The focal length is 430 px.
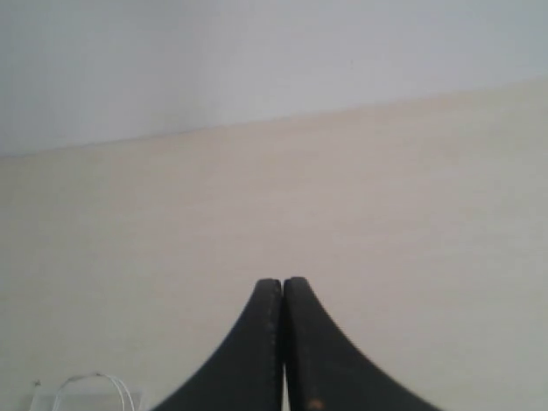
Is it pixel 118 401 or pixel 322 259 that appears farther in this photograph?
pixel 322 259

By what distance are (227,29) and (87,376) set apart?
447 mm

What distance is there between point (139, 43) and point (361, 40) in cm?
30.5

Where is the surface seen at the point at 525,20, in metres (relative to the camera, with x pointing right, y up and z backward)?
(0.333, 0.245, -0.567)

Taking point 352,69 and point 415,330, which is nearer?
point 415,330

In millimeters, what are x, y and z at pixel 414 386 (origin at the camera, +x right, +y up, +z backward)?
(124, -160, -391)

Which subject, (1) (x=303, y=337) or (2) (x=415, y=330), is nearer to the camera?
(1) (x=303, y=337)

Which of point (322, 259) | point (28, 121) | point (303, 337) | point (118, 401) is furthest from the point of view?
point (28, 121)

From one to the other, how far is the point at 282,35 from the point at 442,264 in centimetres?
35.9

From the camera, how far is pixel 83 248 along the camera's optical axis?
22.35 inches

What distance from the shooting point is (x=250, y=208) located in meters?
0.569

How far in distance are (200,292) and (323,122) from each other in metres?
0.328

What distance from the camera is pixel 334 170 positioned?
1.944 ft

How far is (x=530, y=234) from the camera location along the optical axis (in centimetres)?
47.6

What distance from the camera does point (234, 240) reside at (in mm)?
536

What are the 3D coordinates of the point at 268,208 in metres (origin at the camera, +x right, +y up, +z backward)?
(-0.007, -0.004, -0.564)

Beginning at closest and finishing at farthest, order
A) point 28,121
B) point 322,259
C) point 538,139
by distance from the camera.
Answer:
point 322,259, point 538,139, point 28,121

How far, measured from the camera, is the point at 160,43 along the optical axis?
59.1 cm

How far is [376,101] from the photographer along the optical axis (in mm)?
673

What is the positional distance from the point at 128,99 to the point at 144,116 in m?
0.038

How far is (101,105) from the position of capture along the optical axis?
67.4 cm

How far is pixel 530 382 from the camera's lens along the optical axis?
1.242 ft

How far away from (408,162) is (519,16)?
23.8 cm
